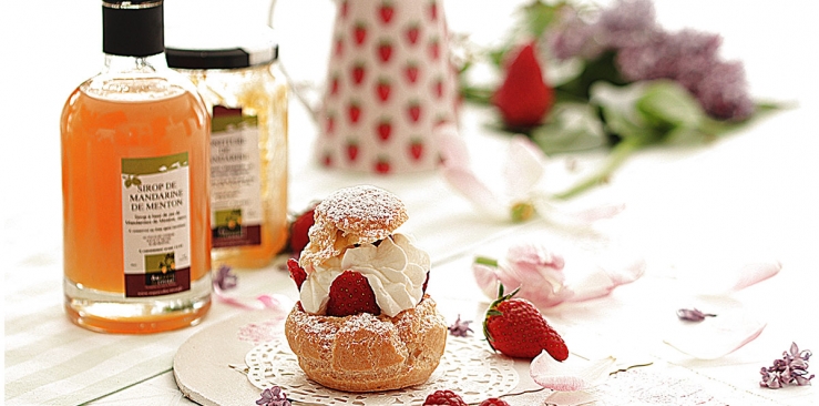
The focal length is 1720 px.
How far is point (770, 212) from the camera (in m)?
1.02
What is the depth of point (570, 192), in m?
1.04
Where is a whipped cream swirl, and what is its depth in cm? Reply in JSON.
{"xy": [380, 272], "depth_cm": 75.4}
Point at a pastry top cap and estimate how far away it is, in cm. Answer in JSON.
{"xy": [351, 221], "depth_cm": 74.6}
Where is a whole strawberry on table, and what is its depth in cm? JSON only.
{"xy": [521, 328], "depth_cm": 77.3}
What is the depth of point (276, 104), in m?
0.91
